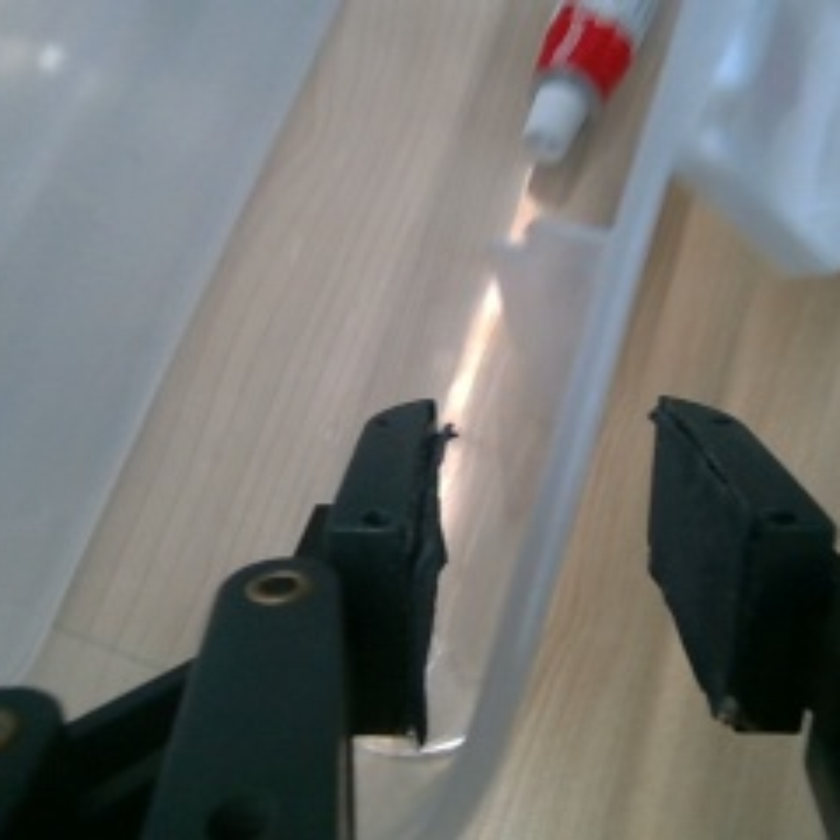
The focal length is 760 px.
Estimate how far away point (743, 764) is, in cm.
16.4
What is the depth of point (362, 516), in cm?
7.8
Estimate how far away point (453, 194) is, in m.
0.22
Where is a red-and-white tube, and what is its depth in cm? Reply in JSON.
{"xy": [596, 33], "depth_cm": 19.5}
